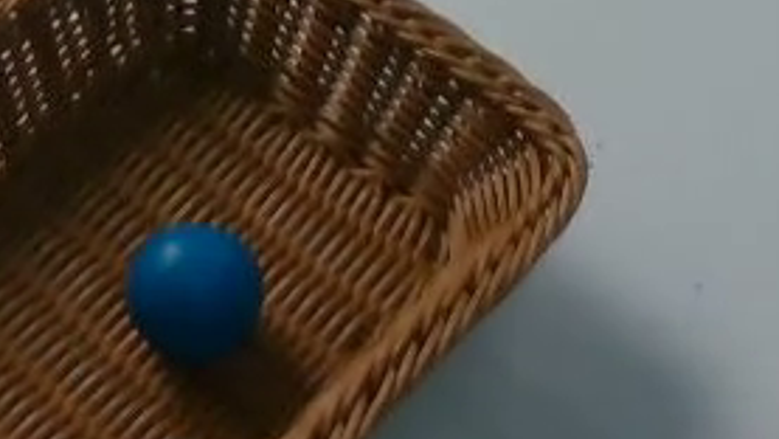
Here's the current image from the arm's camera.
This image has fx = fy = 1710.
Q: teleop here, will the ball located at <198, 291> fit between the pads at 2 cm open?
A: no
Q: How far away from the viewer does the ball located at <198, 291> sit?
A: roughly 53.2 cm
Q: How far does the camera sit from the basket located at <66, 313>?
A: roughly 57.0 cm
